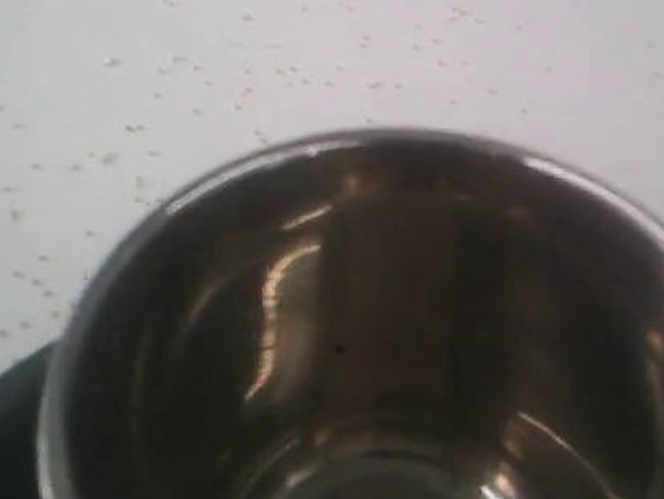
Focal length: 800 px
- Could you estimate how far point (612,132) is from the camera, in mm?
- 220 mm.
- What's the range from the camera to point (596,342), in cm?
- 10.2 cm.
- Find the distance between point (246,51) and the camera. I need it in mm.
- 251 mm.
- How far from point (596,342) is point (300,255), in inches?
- 1.6 in.
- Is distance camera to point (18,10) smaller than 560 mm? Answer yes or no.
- Yes.
